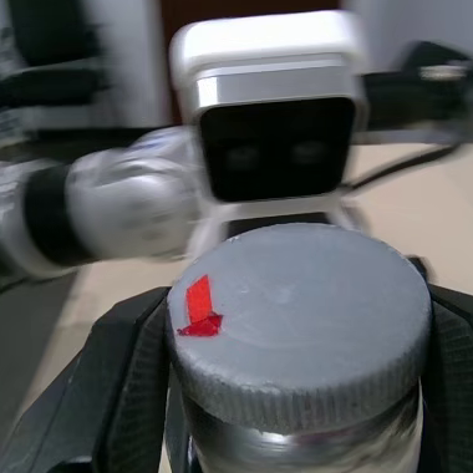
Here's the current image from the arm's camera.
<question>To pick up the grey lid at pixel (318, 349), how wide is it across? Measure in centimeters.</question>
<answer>4.3 cm</answer>
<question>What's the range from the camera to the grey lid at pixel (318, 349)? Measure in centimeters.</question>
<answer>7.6 cm</answer>
